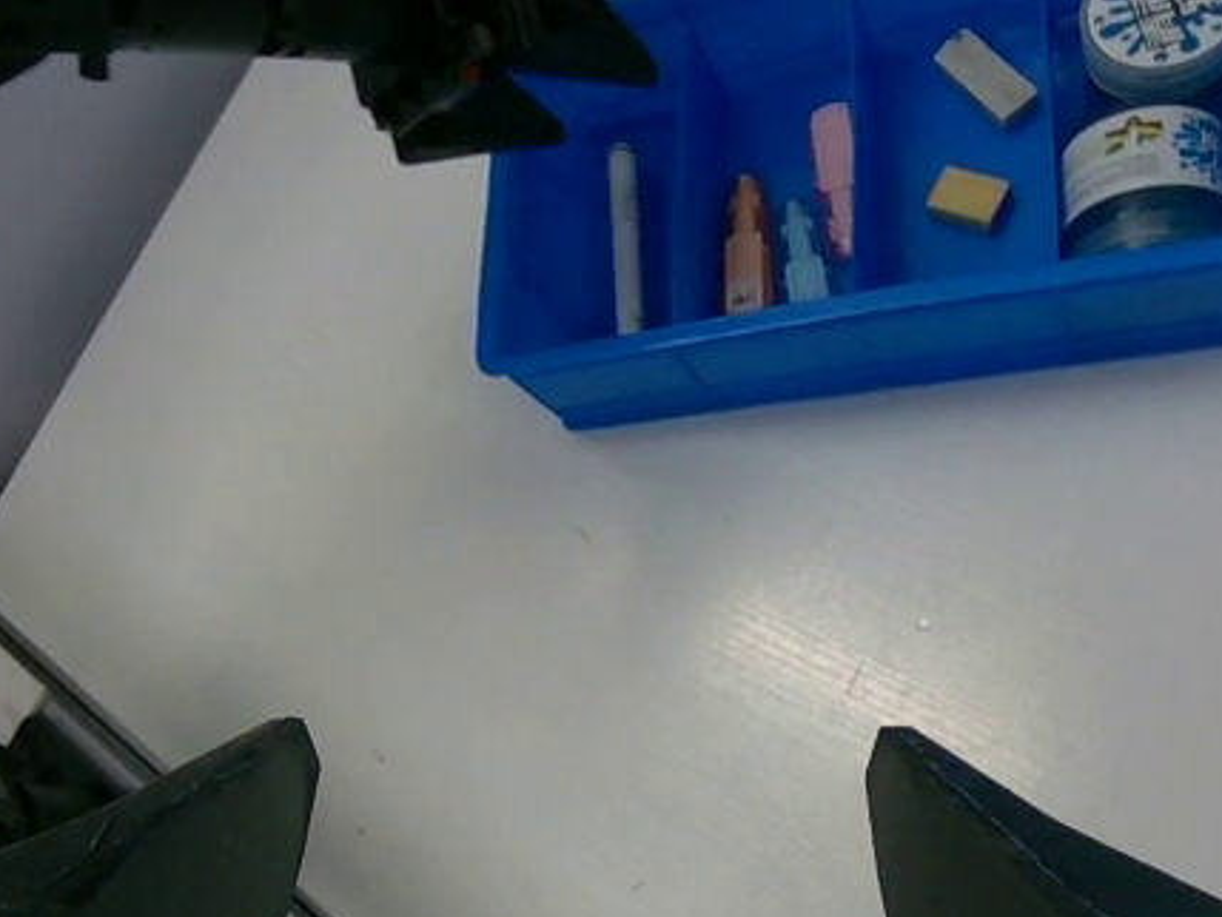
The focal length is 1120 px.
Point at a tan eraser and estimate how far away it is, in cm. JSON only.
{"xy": [967, 197], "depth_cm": 51.2}
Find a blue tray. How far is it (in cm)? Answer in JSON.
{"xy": [764, 35], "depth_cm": 55.3}
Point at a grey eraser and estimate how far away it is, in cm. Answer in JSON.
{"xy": [967, 58], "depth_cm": 52.9}
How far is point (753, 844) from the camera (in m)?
0.500
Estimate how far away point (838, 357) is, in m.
0.494
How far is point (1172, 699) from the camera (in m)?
0.443
